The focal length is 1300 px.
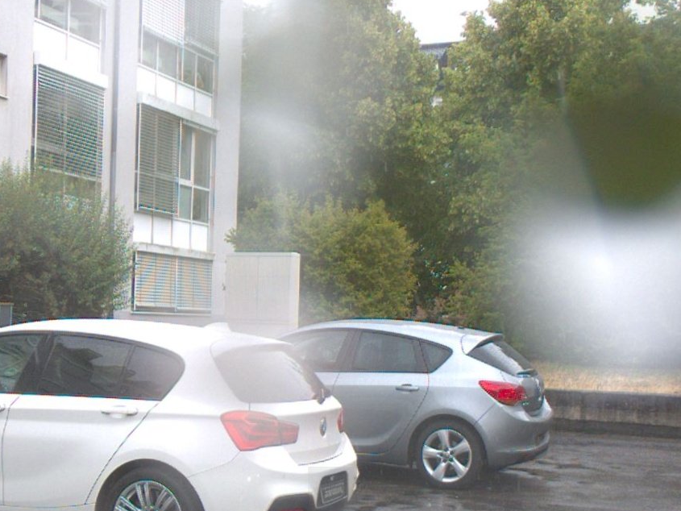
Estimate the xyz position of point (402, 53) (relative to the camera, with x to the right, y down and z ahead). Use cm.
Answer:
(198, -627, 4331)

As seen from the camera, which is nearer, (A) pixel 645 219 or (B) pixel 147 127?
(A) pixel 645 219

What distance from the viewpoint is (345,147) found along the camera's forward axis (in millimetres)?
41332

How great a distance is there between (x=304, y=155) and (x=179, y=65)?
1051cm

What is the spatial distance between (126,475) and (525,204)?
66.1 feet

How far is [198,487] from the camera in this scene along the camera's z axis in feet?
24.6

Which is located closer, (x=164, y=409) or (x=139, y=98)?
(x=164, y=409)

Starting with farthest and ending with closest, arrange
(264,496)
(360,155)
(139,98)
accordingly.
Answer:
(360,155), (139,98), (264,496)

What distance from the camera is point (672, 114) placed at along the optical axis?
83.5 feet

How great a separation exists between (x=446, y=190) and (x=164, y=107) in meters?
17.0

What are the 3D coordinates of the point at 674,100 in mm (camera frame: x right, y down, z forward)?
(6151, -2720, 25044)

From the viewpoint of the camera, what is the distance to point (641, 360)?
87.0 ft

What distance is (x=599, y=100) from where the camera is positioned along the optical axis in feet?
86.3

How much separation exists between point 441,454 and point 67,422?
5.22 meters

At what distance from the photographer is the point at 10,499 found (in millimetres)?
7903

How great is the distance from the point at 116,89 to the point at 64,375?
20054mm

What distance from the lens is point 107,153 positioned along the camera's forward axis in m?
27.0

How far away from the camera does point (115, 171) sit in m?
27.2

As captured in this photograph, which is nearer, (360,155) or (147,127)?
(147,127)

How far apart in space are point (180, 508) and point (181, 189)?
75.7ft

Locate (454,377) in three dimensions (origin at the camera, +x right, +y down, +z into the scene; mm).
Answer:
(1059, 1091, 12258)

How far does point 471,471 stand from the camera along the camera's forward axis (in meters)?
12.2

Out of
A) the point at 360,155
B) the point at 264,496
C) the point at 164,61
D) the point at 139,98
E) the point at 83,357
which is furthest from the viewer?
the point at 360,155
